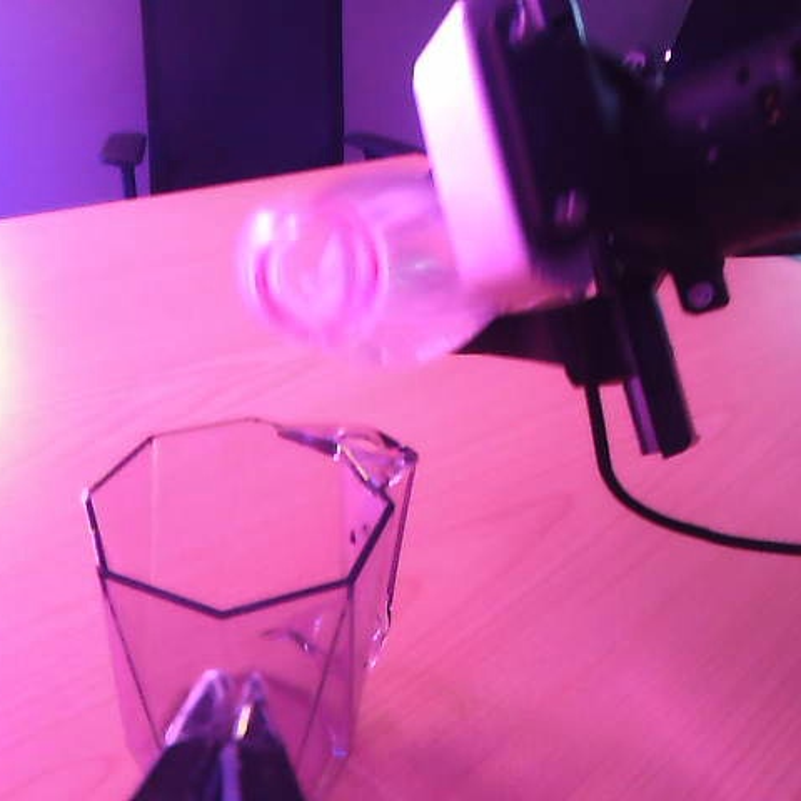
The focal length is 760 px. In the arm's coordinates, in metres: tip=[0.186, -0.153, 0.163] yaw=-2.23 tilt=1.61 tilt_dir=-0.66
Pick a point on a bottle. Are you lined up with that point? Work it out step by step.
Bottle: pixel (349, 267)
Going straight down, the gripper lands: below the picture
Error right in the picture ≈ 0.019 m
Error up in the picture ≈ 0.116 m
Picture right, in the arm's axes = (cos(yaw), sin(yaw)) = (cos(-2.23), sin(-2.23)) = (-0.612, -0.790)
Picture up, in the arm's axes = (-sin(yaw), cos(yaw)) = (0.790, -0.612)
Move = error right × picture right + error up × picture up = 0.019 × (-0.612, -0.790) + 0.116 × (0.790, -0.612) = (0.080, -0.086) m
Target = tip + move = (0.186, -0.153) + (0.080, -0.086) = (0.266, -0.239) m
Distance to move = √(0.080² + (-0.086)²) = 0.117 m
Lined up (within 0.02 m)? 0.117 ≥ 0.02, so no
